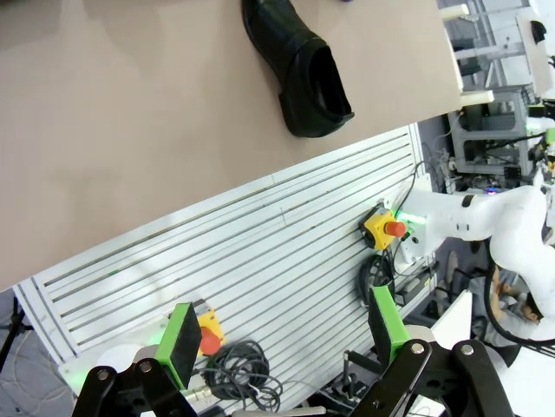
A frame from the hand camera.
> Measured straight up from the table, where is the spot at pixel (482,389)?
Approximately 38.0 centimeters
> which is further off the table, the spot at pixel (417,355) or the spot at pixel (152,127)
The spot at pixel (417,355)
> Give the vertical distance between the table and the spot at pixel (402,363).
Approximately 35.3 centimeters
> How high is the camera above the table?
Approximately 39.9 centimeters
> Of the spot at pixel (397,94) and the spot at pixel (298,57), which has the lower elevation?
The spot at pixel (397,94)
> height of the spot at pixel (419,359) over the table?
Approximately 35.6 centimeters
